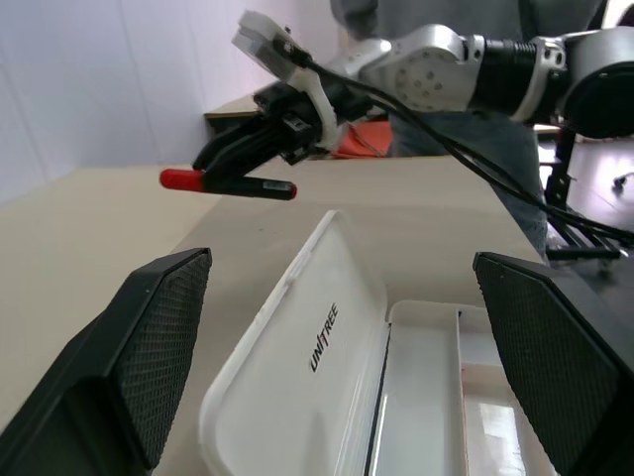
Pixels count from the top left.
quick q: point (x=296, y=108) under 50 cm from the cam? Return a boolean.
True
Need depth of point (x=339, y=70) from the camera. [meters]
0.299 m
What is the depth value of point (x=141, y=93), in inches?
34.7 in
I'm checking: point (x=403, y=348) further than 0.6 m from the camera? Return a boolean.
False
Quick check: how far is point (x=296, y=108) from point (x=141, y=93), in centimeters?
75.0 cm
